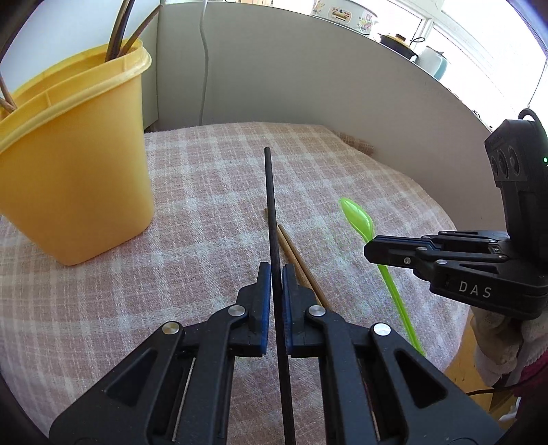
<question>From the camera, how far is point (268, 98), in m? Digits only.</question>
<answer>0.357</answer>
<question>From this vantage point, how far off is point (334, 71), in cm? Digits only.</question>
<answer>28.4</answer>
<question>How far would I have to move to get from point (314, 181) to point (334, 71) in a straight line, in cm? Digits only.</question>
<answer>21.2</answer>
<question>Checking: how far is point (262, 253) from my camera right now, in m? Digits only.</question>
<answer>0.179</answer>
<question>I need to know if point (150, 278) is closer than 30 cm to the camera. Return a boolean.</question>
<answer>true</answer>
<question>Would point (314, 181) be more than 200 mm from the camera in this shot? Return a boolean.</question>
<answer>true</answer>
